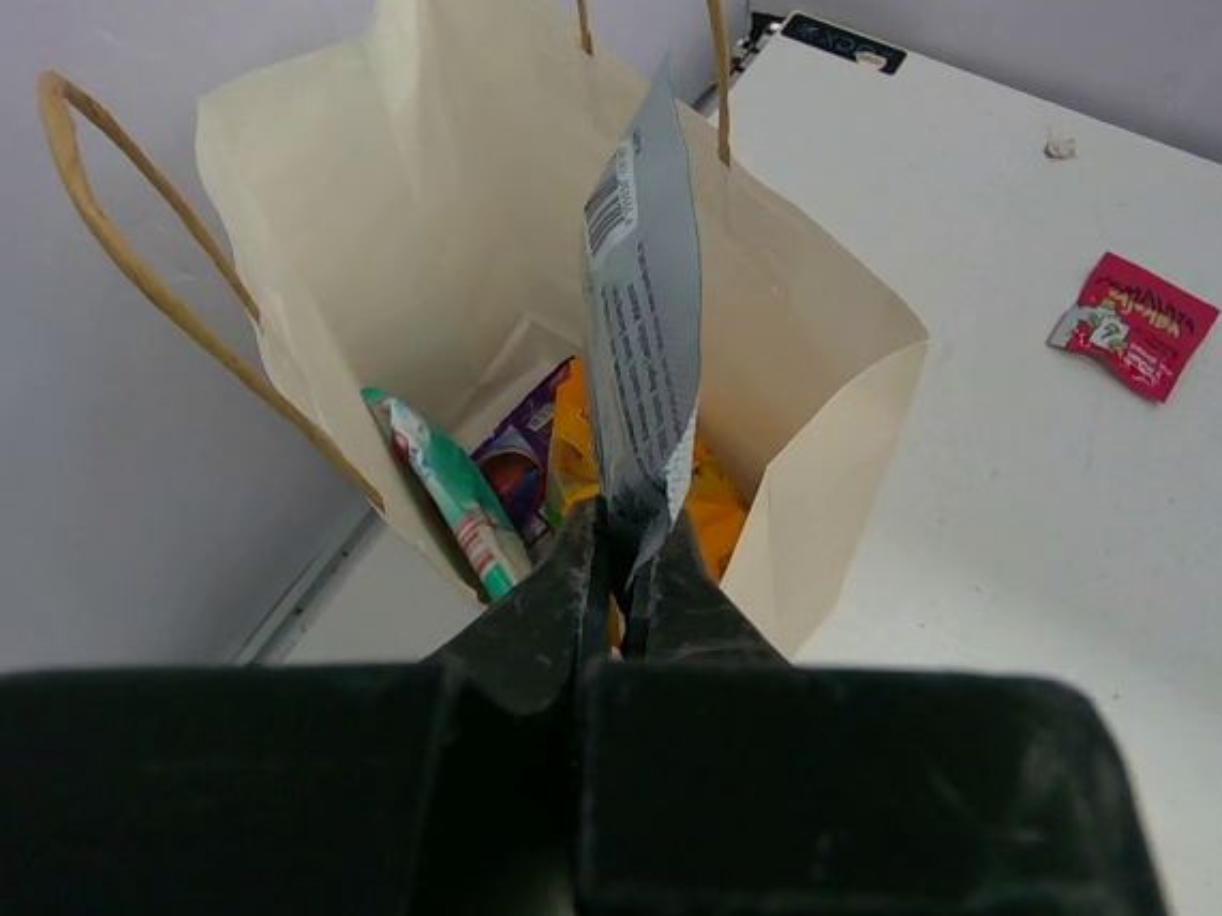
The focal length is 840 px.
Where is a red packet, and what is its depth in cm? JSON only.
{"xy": [1135, 322], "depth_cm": 59.2}
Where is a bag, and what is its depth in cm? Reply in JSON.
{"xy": [401, 176], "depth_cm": 35.8}
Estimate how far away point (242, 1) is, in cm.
33.2
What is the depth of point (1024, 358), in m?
0.59
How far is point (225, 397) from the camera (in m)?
0.42
